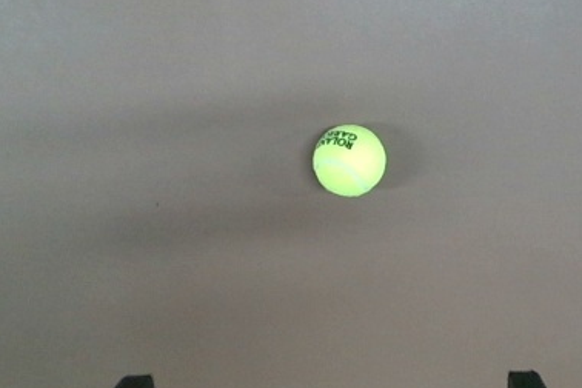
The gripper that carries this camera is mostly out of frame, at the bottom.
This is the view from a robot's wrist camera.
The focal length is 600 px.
Operator: How far ahead of the fingertips is the yellow-green tennis ball at (348, 154), measured along the gripper's pointing direction? A rough figure will do.
Robot: 38 cm
